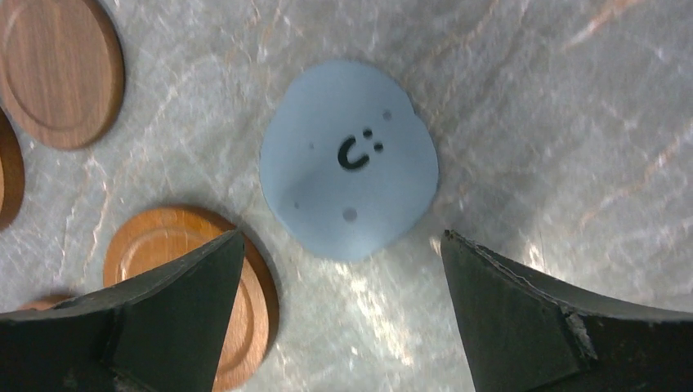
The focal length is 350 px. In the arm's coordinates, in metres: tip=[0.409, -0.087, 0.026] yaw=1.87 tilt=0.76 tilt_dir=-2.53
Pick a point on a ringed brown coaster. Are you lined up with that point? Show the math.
Ringed brown coaster: pixel (169, 230)
Spot straight below the gripper: (351, 227)
Error right in the picture ≈ -0.096 m
Error up in the picture ≈ -0.007 m
Picture right, in the arm's axes = (cos(yaw), sin(yaw)) = (cos(1.87), sin(1.87)) = (-0.295, 0.956)
Picture up, in the arm's axes = (-sin(yaw), cos(yaw)) = (-0.956, -0.295)
Move = error right · picture right + error up · picture up = -0.096 · (-0.295, 0.956) + (-0.007) · (-0.956, -0.295) = (0.035, -0.090) m
Target = tip + move = (0.409, -0.087) + (0.035, -0.090) = (0.444, -0.177) m
Distance to move = √(0.035² + (-0.090)²) = 0.097 m
Lined up (within 0.02 m)? 0.097 ≥ 0.02, so no
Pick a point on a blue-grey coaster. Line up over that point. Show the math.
Blue-grey coaster: pixel (350, 158)
Spot straight below the gripper: (351, 227)
Error right in the picture ≈ 0.001 m
Error up in the picture ≈ 0.032 m
Picture right, in the arm's axes = (cos(yaw), sin(yaw)) = (cos(1.87), sin(1.87)) = (-0.295, 0.956)
Picture up, in the arm's axes = (-sin(yaw), cos(yaw)) = (-0.956, -0.295)
Move = error right · picture right + error up · picture up = 0.001 · (-0.295, 0.956) + 0.032 · (-0.956, -0.295) = (-0.031, -0.008) m
Target = tip + move = (0.409, -0.087) + (-0.031, -0.008) = (0.378, -0.095) m
Distance to move = √((-0.031)² + (-0.008)²) = 0.032 m
Lined up before moving (within 0.02 m)? 0.032 ≥ 0.02, so no
